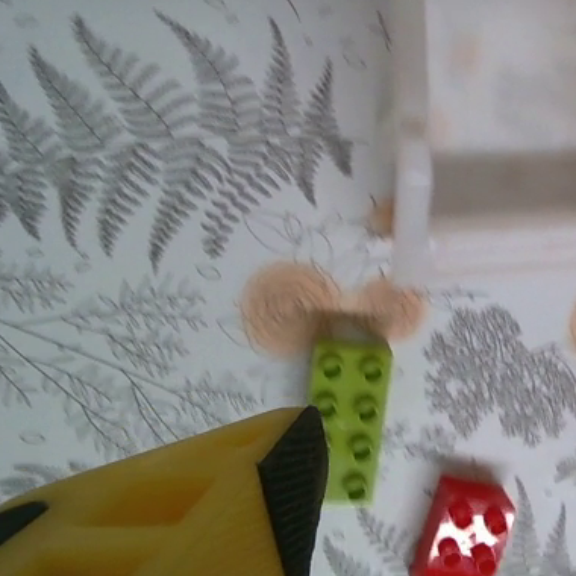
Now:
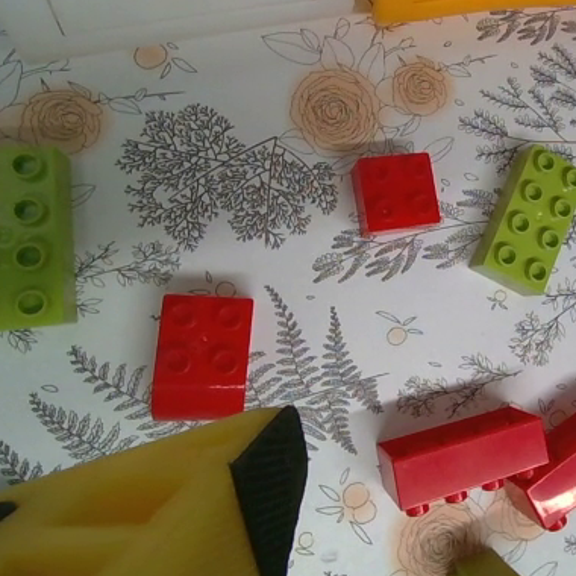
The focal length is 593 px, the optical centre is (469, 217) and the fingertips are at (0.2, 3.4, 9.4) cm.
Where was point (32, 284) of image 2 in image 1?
[357, 472]
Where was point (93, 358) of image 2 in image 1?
[373, 516]
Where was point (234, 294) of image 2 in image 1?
[489, 481]
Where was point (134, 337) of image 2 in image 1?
[408, 505]
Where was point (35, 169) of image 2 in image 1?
[377, 376]
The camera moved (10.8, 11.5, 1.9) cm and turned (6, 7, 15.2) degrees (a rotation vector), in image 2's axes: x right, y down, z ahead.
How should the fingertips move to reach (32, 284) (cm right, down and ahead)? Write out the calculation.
Same point in image 1: (357, 472)
Lens distortion: small
With the camera's turn undone = (357, 472) rotated by (-6, -7, -15.2) degrees = (358, 589)
Shift in x = 358 − 32 = 326 px
Pixels from centre = 358 − 469 = -111 px
Depth = (focal length × move right − pixels from centre × move ahead) / shift = (593 × 10.8 − (-111) × 1.9) / 326 = (6404.4 − (-210.9)) / 326 = 6615.3 / 326 = 20.3 cm
Right of the camera ≈ -15.2 cm
Down from the camera ≈ 2.3 cm
Offset = (right, down, depth) − fingertips = (-15.2, 2.3, 20.3) − (0.2, 3.4, 9.4) = (-15.4, -1.1, 10.9) cm
Would the fingertips close on that exact spot? no
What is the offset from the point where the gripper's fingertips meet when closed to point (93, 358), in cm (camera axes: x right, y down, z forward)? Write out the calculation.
Same point in image 1: (373, 516)
Lens distortion: small
With the camera's turn undone = (373, 516) rotated by (-6, -7, -15.2) degrees = (388, 632)
Shift in x = 388 − 93 = 295 px
Pixels from centre = 388 − 469 = -81 px
Depth = (focal length × move right − pixels from centre × move ahead) / shift = (593 × 10.8 − (-81) × 1.9) / 295 = (6404.4 − (-153.9)) / 295 = 6558.3 / 295 = 22.2 cm
Right of the camera ≈ -14.3 cm
Down from the camera ≈ 5.3 cm
Offset = (right, down, depth) − fingertips = (-14.3, 5.3, 22.2) − (0.2, 3.4, 9.4) = (-14.5, 1.9, 12.8) cm
Would the fingertips close on that exact spot? no
